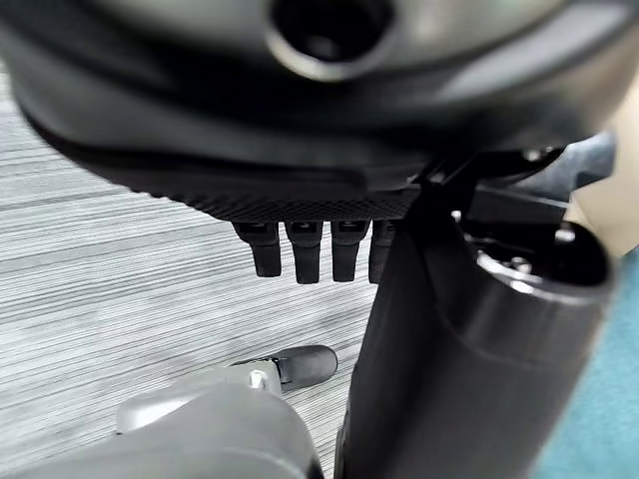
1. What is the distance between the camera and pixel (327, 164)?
~5.9 centimetres
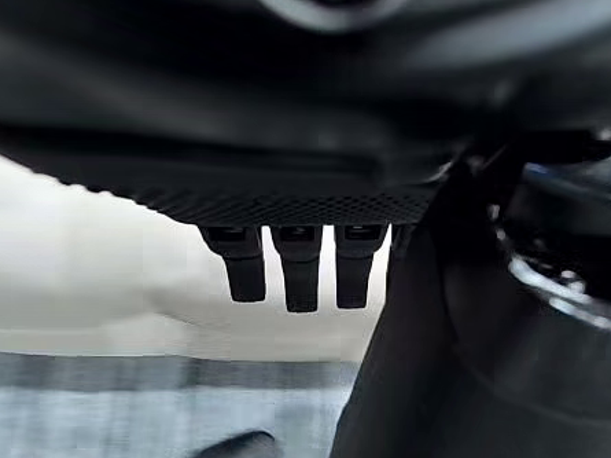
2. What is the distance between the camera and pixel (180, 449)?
~59.2 centimetres
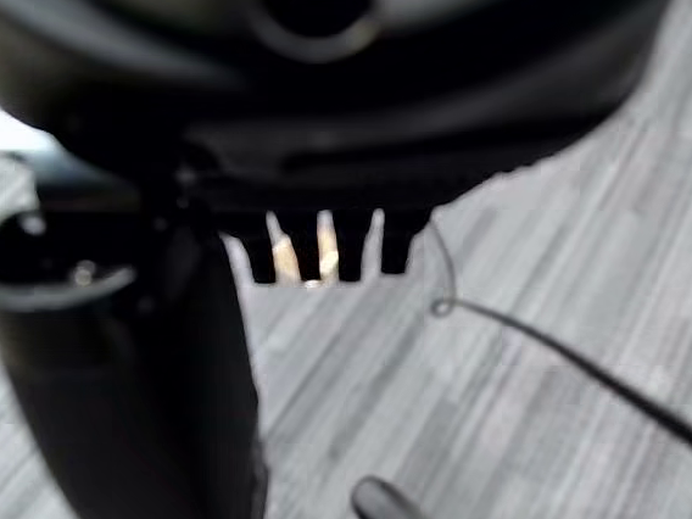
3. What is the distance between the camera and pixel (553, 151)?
~6.8 centimetres
